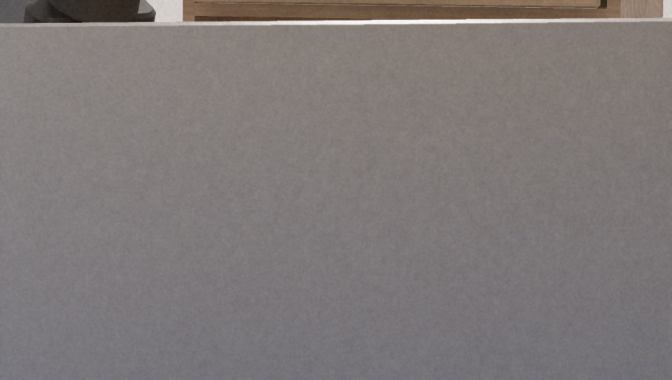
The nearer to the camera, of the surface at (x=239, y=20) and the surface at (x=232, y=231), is the surface at (x=232, y=231).
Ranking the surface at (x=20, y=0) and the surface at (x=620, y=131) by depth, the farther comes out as the surface at (x=20, y=0).
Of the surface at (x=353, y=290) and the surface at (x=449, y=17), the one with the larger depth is the surface at (x=449, y=17).
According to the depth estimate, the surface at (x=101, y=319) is 58.1 centimetres from the camera.
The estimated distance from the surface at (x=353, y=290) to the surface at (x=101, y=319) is 8.4 centimetres.
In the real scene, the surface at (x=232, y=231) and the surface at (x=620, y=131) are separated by 13.4 centimetres, point to point.
